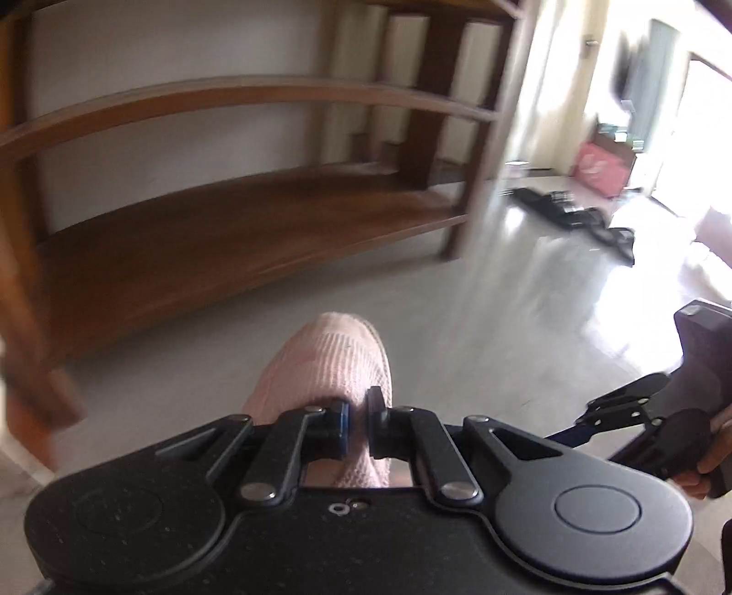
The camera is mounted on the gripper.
Guess how far point x=491, y=300 is from the lens. Report lengths in mm. Return JSON. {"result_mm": 542}
Camera distance of point x=505, y=302, in mm? Return JSON. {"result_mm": 546}
Point x=498, y=239 — depth, in mm? Return JSON. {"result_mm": 742}
Tell me the distance from the viewpoint to point x=262, y=278. Report lengths in mm. Return JSON. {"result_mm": 352}
